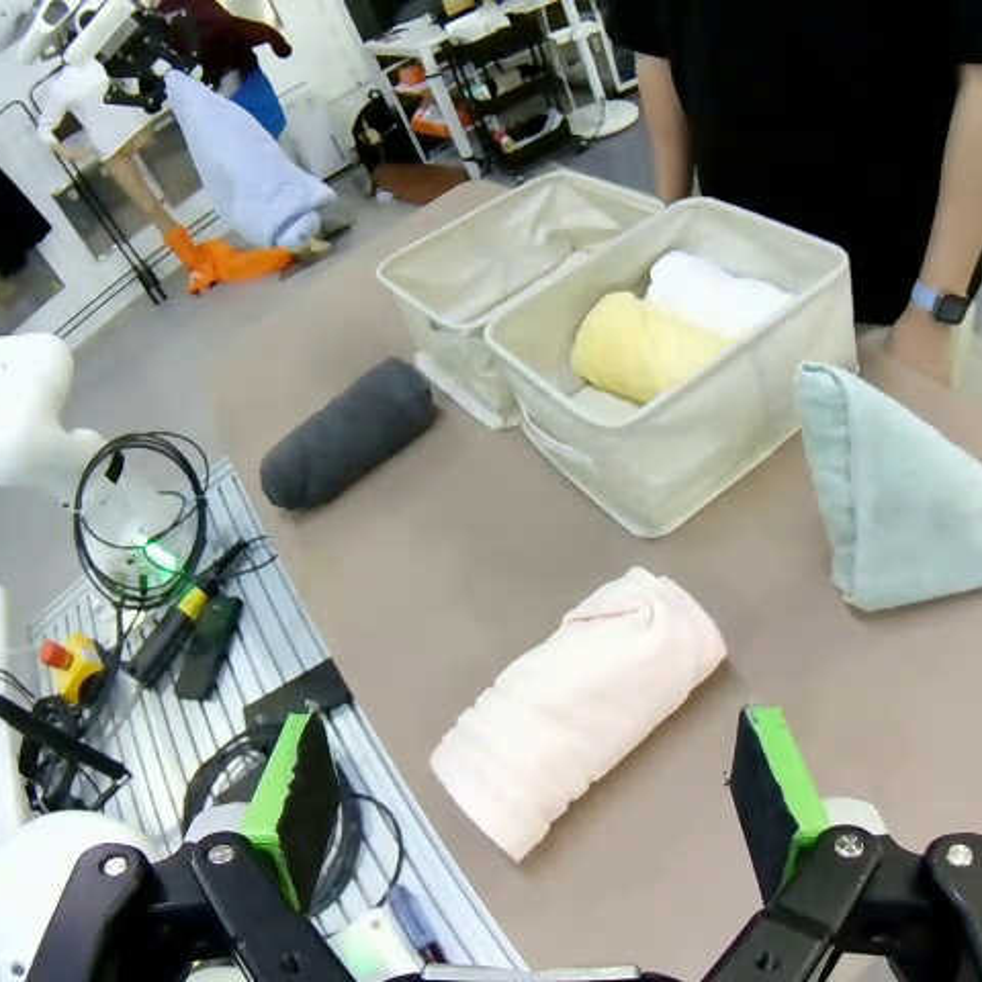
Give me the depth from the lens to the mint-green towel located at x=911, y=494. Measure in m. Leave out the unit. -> 0.446
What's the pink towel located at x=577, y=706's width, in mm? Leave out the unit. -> 99
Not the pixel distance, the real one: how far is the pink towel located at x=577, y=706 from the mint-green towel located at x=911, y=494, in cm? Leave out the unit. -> 26.0
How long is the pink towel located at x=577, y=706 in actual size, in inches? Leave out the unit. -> 8.4
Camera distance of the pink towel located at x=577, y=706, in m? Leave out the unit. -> 0.472
